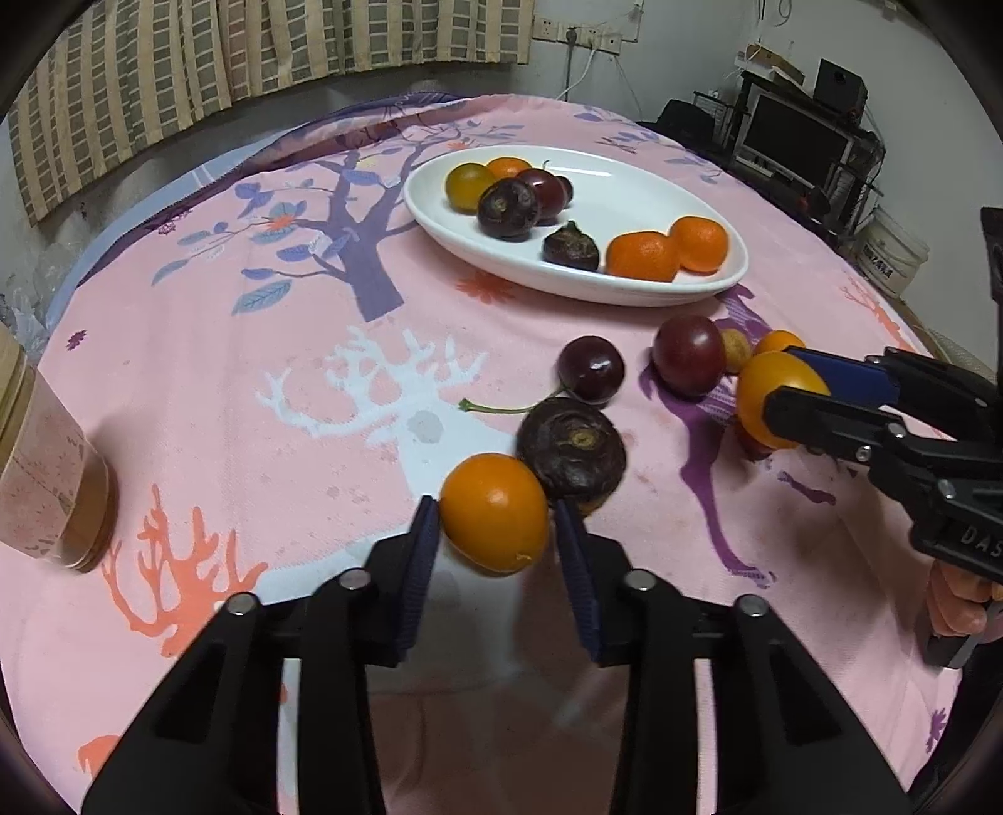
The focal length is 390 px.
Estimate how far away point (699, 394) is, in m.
0.167
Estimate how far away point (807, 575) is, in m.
0.119
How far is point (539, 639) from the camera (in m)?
0.110
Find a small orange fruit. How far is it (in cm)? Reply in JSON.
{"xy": [494, 513], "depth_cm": 10.8}
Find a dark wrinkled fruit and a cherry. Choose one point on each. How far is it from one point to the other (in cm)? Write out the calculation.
Dark wrinkled fruit: at (572, 449), depth ≈ 13.3 cm
Cherry: at (591, 368), depth ≈ 15.2 cm
Gap in the image plane ≈ 3.3 cm
Depth gap = 15.2 - 13.3 = 1.9 cm
Straight-line distance = √(gap in the image plane² + depth gap²) = √(3.3² + 1.9²) = 3.8 cm
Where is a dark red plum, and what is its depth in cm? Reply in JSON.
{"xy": [688, 355], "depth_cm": 15.7}
